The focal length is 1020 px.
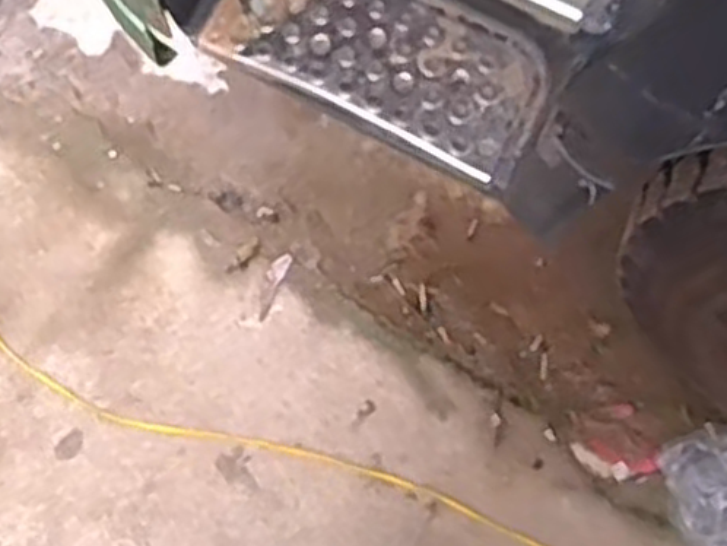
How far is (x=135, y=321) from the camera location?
1770mm

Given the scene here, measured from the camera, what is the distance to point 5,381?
5.602ft

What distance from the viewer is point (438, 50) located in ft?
4.193

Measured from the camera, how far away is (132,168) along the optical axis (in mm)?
1963

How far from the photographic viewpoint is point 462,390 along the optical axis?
69.84 inches

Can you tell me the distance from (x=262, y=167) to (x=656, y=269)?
0.883 metres

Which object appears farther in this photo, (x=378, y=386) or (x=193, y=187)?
(x=193, y=187)

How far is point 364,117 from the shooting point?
4.087 ft

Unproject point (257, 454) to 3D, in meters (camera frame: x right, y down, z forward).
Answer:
(-0.171, 0.297, 1.662)

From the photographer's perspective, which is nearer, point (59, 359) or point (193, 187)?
point (59, 359)

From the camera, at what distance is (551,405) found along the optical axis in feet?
5.777

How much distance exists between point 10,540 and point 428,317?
78.0 cm

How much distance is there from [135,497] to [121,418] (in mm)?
136

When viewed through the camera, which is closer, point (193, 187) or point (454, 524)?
point (454, 524)

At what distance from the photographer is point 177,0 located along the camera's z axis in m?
1.325

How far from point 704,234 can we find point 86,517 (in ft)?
3.382

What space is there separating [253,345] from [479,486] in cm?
45.2

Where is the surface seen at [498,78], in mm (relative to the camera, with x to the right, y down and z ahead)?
(166, -235, 1265)

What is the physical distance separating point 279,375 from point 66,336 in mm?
361

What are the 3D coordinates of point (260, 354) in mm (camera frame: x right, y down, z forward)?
(-173, 141, 1755)

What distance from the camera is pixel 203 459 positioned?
1.649 meters
